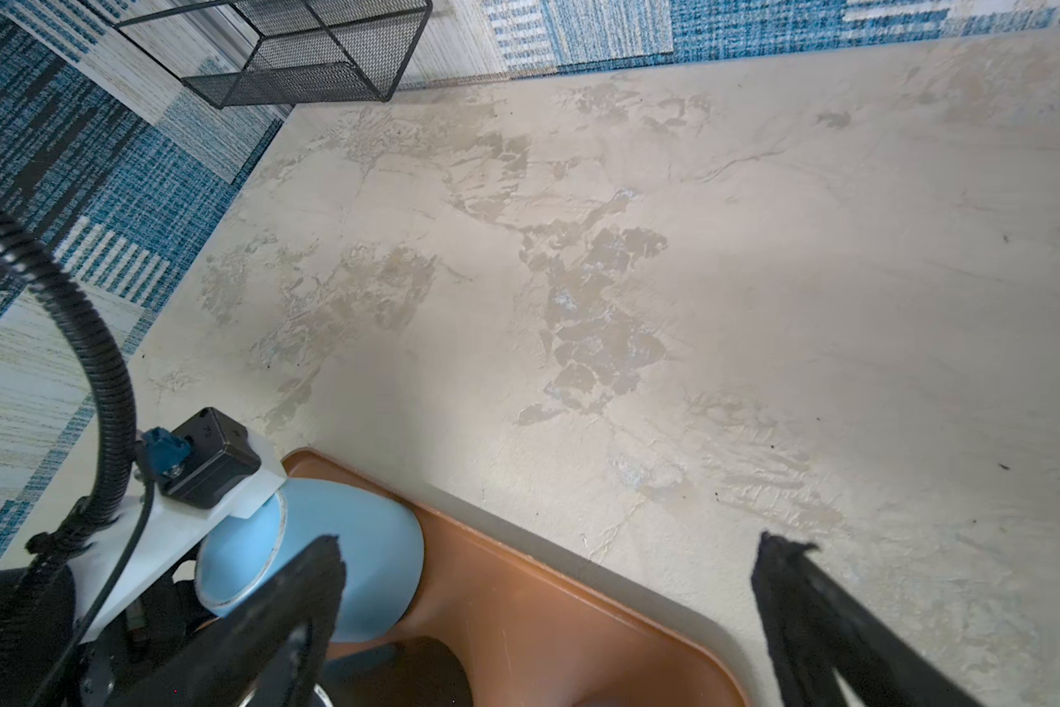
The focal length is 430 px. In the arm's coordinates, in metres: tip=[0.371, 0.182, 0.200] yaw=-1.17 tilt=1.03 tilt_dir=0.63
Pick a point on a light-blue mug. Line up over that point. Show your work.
Light-blue mug: at (386, 566)
Spot straight below the gripper: (660, 575)
Error right in the image ≈ -0.166 m
Error up in the image ≈ 0.006 m
Image right, in the arm's axes = (cos(yaw), sin(yaw)) = (cos(-1.17), sin(-1.17)) = (0.390, -0.921)
Image up, in the arm's axes = (-sin(yaw), cos(yaw)) = (0.921, 0.390)
Move = error right × image right + error up × image up = -0.166 × (0.390, -0.921) + 0.006 × (0.921, 0.390) = (-0.059, 0.155) m
Goal = tip + move = (0.371, 0.182) + (-0.059, 0.155) = (0.312, 0.337) m
Distance to move = √((-0.059)² + 0.155²) = 0.166 m
Lined up to begin with (within 0.02 m)? 0.166 ≥ 0.02, so no
